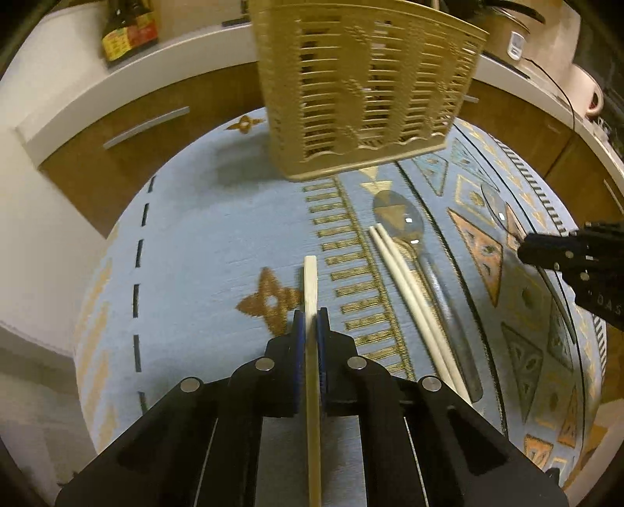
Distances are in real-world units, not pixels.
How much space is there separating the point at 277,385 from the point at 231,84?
0.309m

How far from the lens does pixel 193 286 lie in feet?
0.483

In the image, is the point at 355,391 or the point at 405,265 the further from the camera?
the point at 405,265

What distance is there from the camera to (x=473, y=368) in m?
0.117

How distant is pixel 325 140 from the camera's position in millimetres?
162

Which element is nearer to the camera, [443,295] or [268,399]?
[268,399]

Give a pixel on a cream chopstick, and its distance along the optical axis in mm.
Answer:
[311,284], 144 mm

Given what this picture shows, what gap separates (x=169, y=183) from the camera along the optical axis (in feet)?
0.637

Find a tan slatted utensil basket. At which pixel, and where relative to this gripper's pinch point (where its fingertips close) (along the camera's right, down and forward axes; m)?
(366, 85), offset (0.036, -0.148, -0.006)

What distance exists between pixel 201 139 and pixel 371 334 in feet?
0.836

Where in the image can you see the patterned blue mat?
(218, 249)

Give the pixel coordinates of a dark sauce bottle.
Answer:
(129,27)

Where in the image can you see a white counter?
(175, 51)

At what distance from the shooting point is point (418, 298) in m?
0.141

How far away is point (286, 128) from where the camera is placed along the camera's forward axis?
14.5 cm

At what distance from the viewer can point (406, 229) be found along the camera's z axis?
165 mm

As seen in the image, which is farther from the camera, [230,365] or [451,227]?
[451,227]

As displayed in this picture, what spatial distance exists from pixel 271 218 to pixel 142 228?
0.119 m

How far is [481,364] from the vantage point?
4.65 inches

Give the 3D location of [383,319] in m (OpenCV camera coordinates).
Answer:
(0.043, 0.037, 0.136)

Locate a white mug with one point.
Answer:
(588, 93)

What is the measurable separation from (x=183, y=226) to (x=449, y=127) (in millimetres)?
266

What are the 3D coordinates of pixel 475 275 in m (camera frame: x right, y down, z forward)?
(0.121, 0.013, 0.147)
